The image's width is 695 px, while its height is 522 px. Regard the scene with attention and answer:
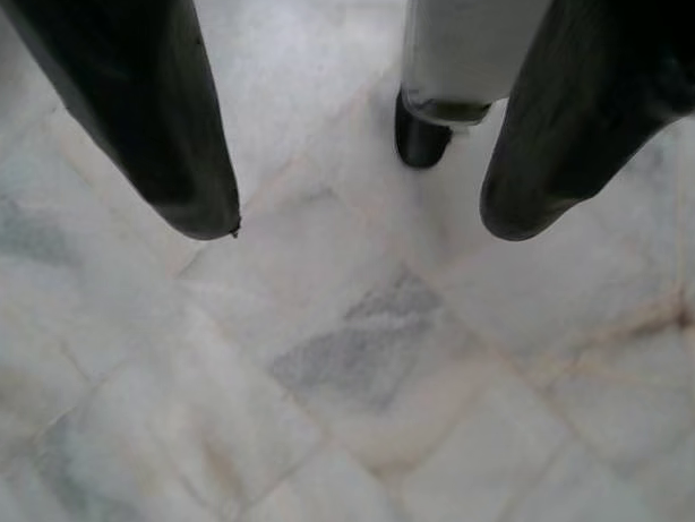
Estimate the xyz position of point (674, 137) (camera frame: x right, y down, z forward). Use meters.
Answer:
(0.452, -0.170, 0.622)

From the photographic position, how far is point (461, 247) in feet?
2.09

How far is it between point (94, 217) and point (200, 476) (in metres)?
0.41

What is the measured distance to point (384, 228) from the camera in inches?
25.08

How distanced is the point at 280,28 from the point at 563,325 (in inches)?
22.49

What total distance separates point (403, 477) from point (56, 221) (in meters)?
0.63

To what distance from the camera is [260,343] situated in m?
0.65

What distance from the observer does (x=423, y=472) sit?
0.65 metres

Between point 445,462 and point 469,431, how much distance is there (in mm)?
57

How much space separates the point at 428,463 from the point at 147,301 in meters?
0.47

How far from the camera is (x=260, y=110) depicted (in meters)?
0.63

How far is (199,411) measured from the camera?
660mm

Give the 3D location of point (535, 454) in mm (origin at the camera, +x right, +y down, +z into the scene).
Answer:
(273, 280, 644)

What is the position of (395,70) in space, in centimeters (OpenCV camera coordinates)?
(6.7, -26.1, 62.1)

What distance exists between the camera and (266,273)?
25.41 inches

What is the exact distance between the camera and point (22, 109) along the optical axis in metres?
0.65

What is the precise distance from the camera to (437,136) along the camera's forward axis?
1.916 ft

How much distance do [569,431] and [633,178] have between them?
1.214ft
